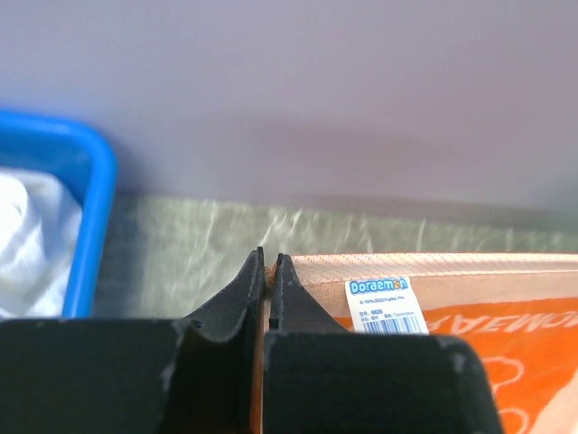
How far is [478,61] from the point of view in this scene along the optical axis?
221mm

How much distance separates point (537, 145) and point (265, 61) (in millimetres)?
258

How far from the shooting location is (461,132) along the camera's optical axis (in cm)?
29.6

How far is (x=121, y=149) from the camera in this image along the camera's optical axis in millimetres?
321

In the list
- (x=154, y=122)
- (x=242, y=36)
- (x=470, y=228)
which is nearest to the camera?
(x=242, y=36)

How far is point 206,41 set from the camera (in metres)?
0.21

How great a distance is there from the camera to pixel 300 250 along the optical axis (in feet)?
1.40

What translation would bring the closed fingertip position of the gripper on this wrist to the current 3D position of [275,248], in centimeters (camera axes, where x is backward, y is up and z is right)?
(-27.1, -1.6, -0.8)

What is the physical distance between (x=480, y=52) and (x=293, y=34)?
0.12 m

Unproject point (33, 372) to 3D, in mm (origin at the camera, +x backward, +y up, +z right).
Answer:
(-31, -14, -23)

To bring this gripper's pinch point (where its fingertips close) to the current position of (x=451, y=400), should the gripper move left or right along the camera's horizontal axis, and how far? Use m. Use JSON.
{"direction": "right", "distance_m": 0.020}

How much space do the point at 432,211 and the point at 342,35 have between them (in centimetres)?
31.9

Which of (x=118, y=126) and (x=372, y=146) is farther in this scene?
(x=372, y=146)

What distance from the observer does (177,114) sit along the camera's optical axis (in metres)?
0.27

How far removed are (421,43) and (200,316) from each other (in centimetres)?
20.5

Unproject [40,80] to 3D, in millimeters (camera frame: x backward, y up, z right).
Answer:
(-238, 95, -169)

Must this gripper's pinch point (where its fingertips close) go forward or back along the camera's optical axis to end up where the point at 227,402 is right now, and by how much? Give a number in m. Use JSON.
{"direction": "back", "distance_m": 0.089}

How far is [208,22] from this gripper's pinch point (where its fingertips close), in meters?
0.14

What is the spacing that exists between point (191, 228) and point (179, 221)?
1.6 cm

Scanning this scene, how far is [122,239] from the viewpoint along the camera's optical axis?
0.38 meters

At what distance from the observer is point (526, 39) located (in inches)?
8.04

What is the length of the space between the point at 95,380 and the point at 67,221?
0.36 metres

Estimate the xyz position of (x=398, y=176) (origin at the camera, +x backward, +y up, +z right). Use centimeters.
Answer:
(-37.4, 4.5, 11.7)

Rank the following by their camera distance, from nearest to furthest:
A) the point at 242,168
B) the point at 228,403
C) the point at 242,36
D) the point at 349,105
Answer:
the point at 228,403 < the point at 242,36 < the point at 349,105 < the point at 242,168

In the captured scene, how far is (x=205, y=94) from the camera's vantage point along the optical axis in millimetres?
252

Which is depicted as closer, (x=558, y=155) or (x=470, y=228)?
(x=558, y=155)

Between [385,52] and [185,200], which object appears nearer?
[385,52]
